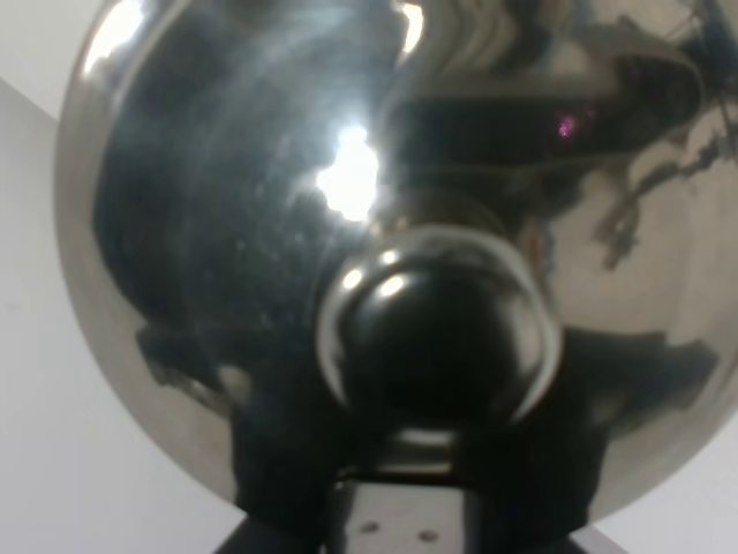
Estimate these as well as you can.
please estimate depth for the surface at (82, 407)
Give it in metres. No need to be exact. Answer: Roughly 0.34 m
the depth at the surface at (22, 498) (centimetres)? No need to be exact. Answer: Roughly 32 cm
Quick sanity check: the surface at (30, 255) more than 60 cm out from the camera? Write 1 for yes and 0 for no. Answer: 0
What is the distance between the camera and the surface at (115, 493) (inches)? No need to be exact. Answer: Roughly 13 in
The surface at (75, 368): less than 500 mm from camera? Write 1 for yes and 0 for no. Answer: 1
